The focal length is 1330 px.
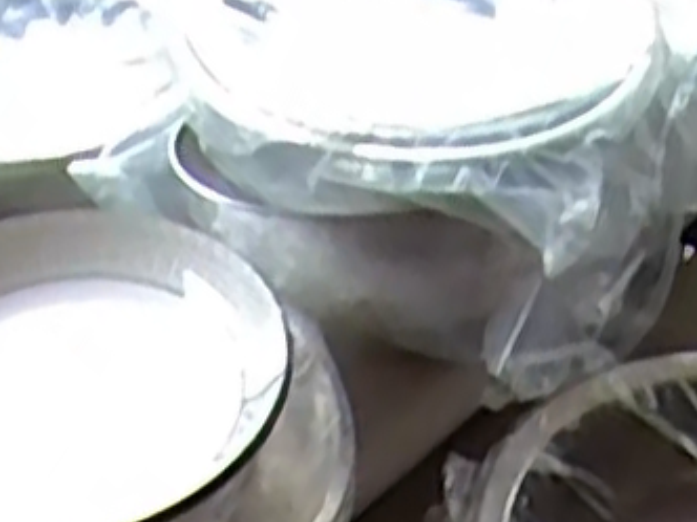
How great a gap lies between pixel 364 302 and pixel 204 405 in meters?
0.12

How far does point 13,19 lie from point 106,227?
26.7 centimetres

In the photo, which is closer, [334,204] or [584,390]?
[334,204]

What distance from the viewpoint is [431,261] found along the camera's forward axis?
656 mm

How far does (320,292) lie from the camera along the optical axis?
2.262 feet

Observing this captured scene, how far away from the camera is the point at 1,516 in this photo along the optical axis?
539 mm

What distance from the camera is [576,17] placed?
713 millimetres

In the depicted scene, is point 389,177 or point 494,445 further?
point 494,445

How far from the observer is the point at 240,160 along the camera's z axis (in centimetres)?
61.6

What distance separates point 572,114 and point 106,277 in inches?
9.53

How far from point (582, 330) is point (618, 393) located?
4.0 centimetres

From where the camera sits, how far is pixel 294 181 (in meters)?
0.60

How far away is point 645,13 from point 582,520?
10.69 inches

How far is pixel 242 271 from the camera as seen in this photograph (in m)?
0.64

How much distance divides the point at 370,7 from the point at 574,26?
0.11m

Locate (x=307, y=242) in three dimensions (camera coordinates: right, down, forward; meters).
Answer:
(-0.021, -0.010, 0.688)

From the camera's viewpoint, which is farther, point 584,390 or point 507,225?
point 584,390

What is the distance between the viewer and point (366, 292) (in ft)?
2.22

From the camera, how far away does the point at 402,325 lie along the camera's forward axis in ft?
2.23

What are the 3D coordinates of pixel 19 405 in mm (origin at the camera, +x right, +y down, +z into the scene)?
(-144, 64, 588)

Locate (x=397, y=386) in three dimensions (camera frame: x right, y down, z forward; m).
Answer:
(0.029, 0.074, 0.781)
